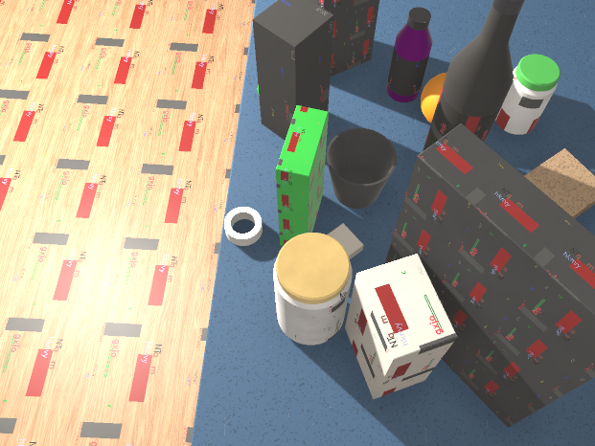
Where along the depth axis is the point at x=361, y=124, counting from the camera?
It's roughly 0.885 m from the lens.
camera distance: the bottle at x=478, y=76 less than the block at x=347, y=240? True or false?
True.
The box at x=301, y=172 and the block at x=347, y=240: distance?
About 0.173 m.
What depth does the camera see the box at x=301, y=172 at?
I'd say 0.629 m.
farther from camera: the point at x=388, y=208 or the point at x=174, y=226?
My answer is the point at x=174, y=226.
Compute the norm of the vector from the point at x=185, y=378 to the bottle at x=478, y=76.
Estimated: 1.143 m.
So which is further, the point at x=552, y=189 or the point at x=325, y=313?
The point at x=552, y=189 is farther.
